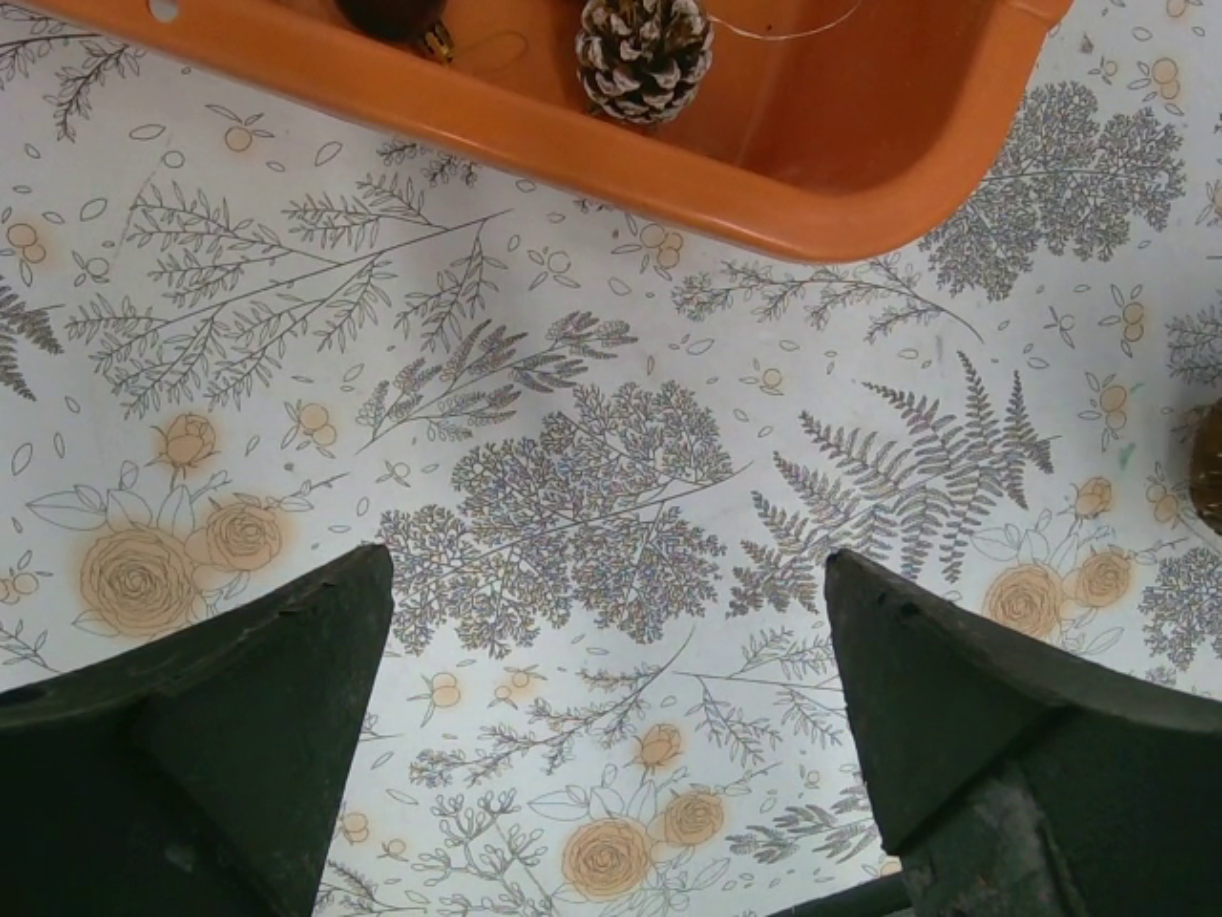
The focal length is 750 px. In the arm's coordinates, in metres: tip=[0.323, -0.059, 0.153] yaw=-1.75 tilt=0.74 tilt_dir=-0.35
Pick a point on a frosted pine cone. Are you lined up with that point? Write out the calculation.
Frosted pine cone: pixel (646, 52)
Where the gripper would land if lowered straight down: (551, 463)
Offset right in the image ≈ 0.024 m
Offset up in the image ≈ 0.135 m
Image right, in the arm's axes = (cos(yaw), sin(yaw)) = (cos(-1.75), sin(-1.75)) = (-0.178, -0.984)
Image up, in the arm's axes = (-sin(yaw), cos(yaw)) = (0.984, -0.178)
Move = offset right × image right + offset up × image up = 0.024 × (-0.178, -0.984) + 0.135 × (0.984, -0.178) = (0.129, -0.048) m
Goal = tip + move = (0.323, -0.059) + (0.129, -0.048) = (0.452, -0.107) m
Length of the move = √(0.129² + (-0.048)²) = 0.138 m
Lined up (within 0.02 m)? 0.138 ≥ 0.02, so no
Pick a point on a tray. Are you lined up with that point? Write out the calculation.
Tray: pixel (571, 142)
Where the gripper would land if lowered straight down: (551, 463)
Offset right in the image ≈ -0.004 m
Offset up in the image ≈ 0.089 m
Image right, in the arm's axes = (cos(yaw), sin(yaw)) = (cos(-1.75), sin(-1.75)) = (-0.178, -0.984)
Image up, in the arm's axes = (-sin(yaw), cos(yaw)) = (0.984, -0.178)
Move = offset right × image right + offset up × image up = -0.004 × (-0.178, -0.984) + 0.089 × (0.984, -0.178) = (0.088, -0.012) m
Goal = tip + move = (0.323, -0.059) + (0.088, -0.012) = (0.411, -0.071) m
Length of the move = √(0.088² + (-0.012)²) = 0.089 m
Lined up (within 0.02 m)? 0.089 ≥ 0.02, so no
